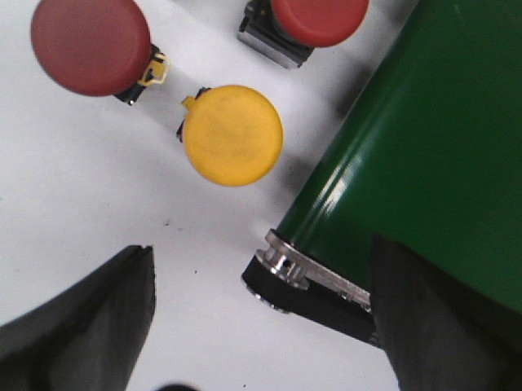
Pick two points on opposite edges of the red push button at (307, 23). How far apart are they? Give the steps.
Real span ≈ 3.1 cm
Endpoints: (279, 23), (360, 23)
Apparent span = 360 − 279 = 81 px
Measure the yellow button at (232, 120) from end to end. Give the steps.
Real span ≈ 3.8 cm
Endpoints: (232, 85), (232, 186)
Apparent span = 186 − 85 = 101 px
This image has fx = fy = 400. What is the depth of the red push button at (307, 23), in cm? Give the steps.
Distance from the camera = focal length × real span ÷ apparent span = 400 × 3.1 ÷ 81 = 15.3 cm
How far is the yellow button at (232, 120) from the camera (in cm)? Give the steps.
Distance from the camera = focal length × real span ÷ apparent span = 400 × 3.8 ÷ 101 = 15.0 cm
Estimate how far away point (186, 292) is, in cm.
23.5
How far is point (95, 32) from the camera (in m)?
0.135
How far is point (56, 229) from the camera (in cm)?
21.4
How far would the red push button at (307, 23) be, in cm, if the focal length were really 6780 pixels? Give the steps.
Distance from the camera = focal length × real span ÷ apparent span = 6780 × 3.1 ÷ 81 = 259.5 cm
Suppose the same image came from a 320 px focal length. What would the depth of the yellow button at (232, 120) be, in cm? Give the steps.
Distance from the camera = focal length × real span ÷ apparent span = 320 × 3.8 ÷ 101 = 12.0 cm
